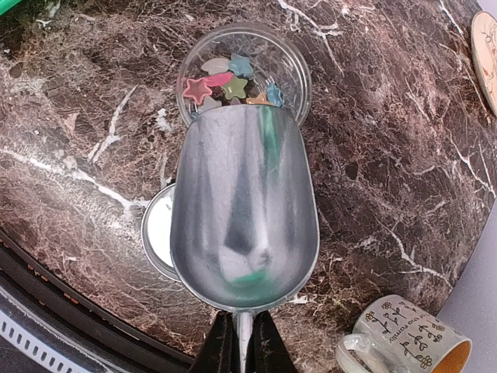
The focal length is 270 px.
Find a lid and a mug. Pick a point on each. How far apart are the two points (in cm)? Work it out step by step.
Lid: at (154, 233), depth ≈ 20.6 cm
Mug: at (404, 343), depth ≈ 18.5 cm
Gap across the image ≈ 24.6 cm
Depth gap = 20.6 - 18.5 = 2.1 cm
Straight-line distance = sqrt(gap across the image^2 + depth gap^2) = sqrt(24.6^2 + 2.1^2) = 24.7 cm
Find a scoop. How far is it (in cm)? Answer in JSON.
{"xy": [243, 210], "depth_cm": 9.4}
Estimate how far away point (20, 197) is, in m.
0.180
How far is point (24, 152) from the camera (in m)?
0.178
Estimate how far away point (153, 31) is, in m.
0.191
